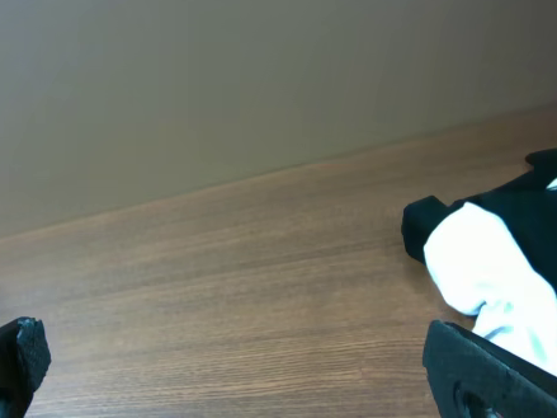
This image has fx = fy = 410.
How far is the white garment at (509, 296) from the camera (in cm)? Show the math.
Actual size ~ 5.3 cm
Edge pixels: (476, 322), (539, 275)
Apparent size = sqrt((539 - 476)**2 + (322 - 275)**2) = 79 px
Depth = focal length * actual size / apparent size = 410 * 5.3 / 79 = 27.5 cm
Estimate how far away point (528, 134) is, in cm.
49.7
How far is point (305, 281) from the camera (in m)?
0.392
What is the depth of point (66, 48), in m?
0.572
